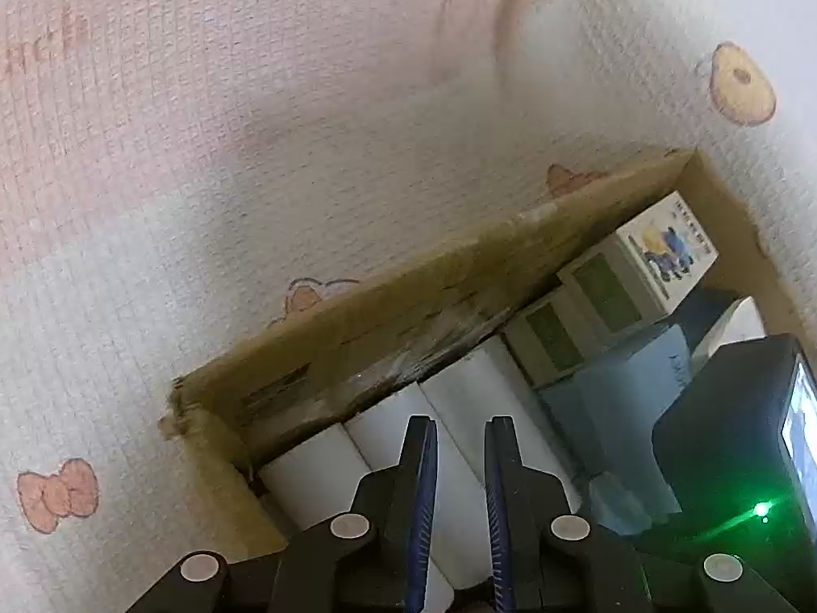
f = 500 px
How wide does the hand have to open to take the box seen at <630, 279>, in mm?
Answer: 47
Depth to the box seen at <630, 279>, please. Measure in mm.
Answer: 227
